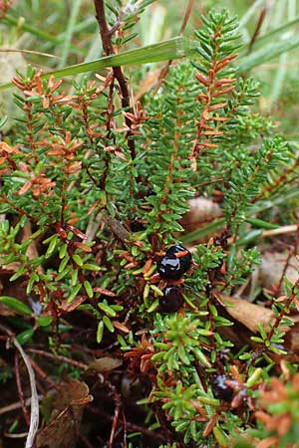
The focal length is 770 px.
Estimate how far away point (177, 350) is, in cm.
14.9
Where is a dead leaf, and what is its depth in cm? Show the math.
Location: (248, 313)
Edges: (222, 299), (270, 323)
Span in pixels = √((270 − 222)² + (323 − 299)²) = 54 px
Physical span ≈ 1.3 cm
Distance = focal length × physical span / span in pixels = 770 × 1.3 / 54 = 18.5 cm
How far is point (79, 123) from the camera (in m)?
0.167
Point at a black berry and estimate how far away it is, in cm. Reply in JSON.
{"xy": [174, 263], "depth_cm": 16.1}
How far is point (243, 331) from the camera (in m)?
0.190
